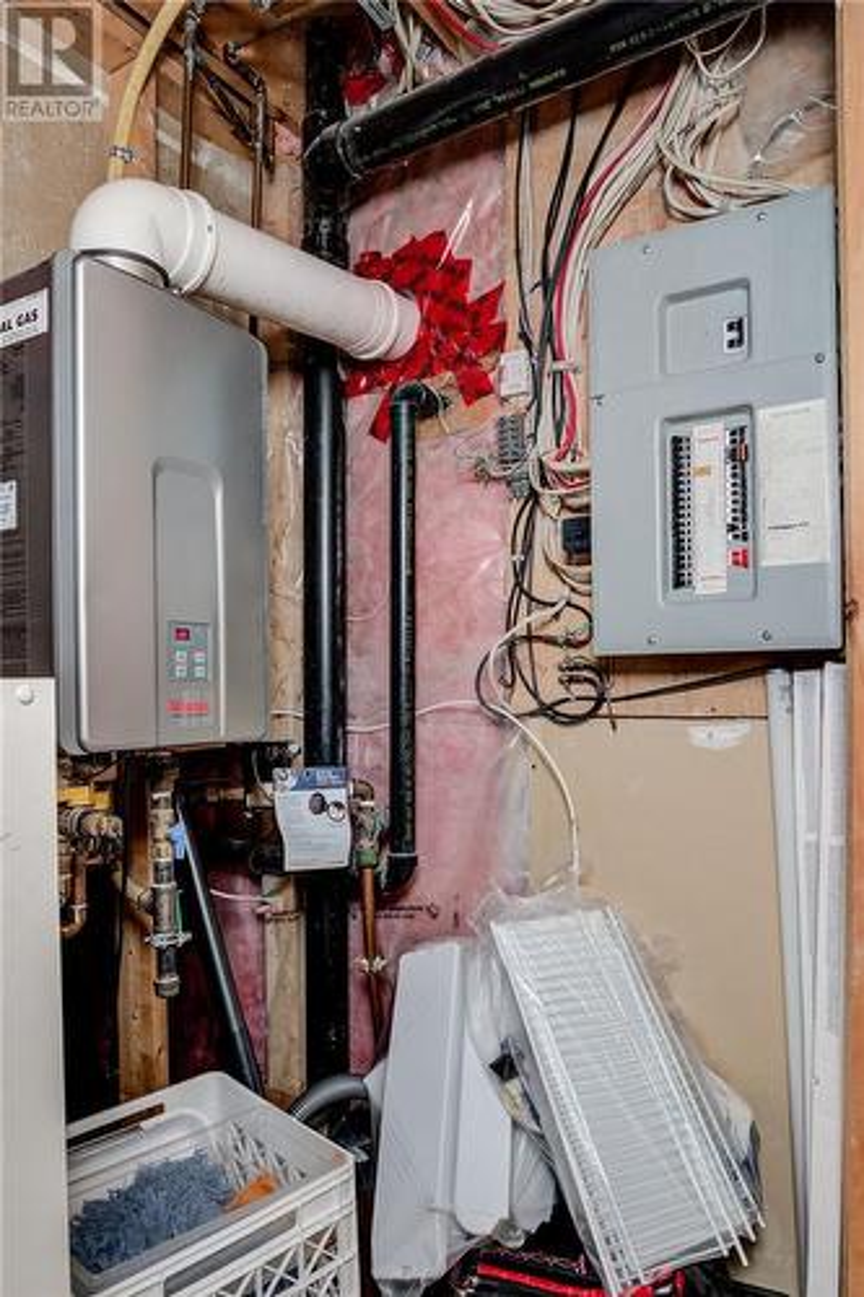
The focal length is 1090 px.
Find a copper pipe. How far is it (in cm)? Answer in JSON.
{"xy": [255, 138], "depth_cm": 183.5}
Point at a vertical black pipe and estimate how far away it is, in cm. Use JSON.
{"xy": [328, 579], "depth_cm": 179.4}
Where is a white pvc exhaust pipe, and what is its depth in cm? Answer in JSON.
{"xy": [245, 268], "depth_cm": 152.6}
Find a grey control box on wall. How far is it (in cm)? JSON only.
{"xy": [720, 434], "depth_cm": 139.2}
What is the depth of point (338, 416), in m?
1.825
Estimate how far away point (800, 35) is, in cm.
145.3
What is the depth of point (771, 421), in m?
1.346
